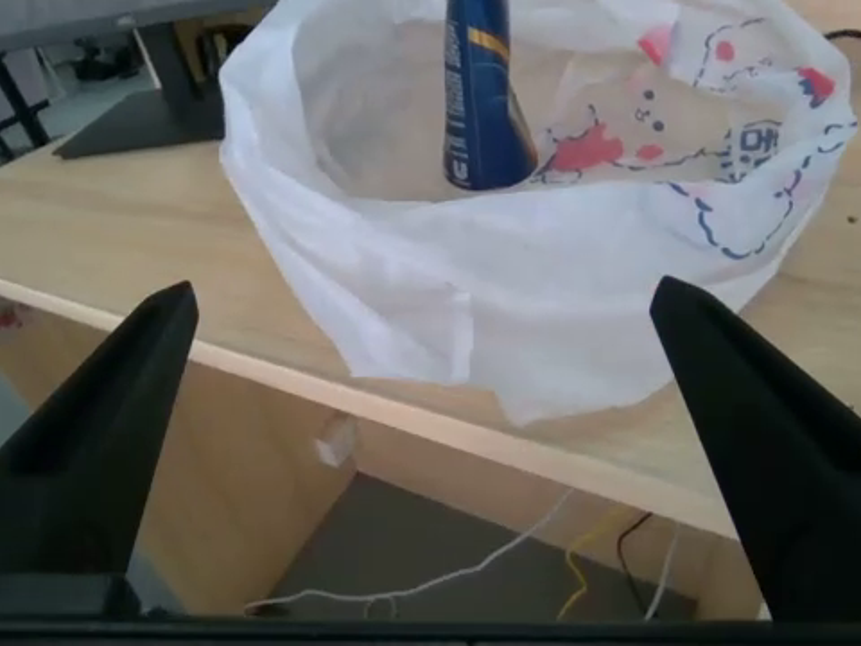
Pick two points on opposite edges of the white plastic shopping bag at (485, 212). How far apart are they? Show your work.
Actual span: about 23.3 cm
Edge pixels: (248, 212), (815, 212)
Span in the image = 815 - 248 = 567 px
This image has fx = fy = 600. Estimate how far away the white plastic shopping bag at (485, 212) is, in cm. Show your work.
Depth = focal length * actual span / span in the image = 600 * 23.3 / 567 = 24.7 cm
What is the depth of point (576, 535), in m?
1.079
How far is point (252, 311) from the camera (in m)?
0.345
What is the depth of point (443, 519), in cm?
122.5
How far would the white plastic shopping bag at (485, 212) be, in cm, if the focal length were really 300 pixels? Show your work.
Depth = focal length * actual span / span in the image = 300 * 23.3 / 567 = 12.3 cm
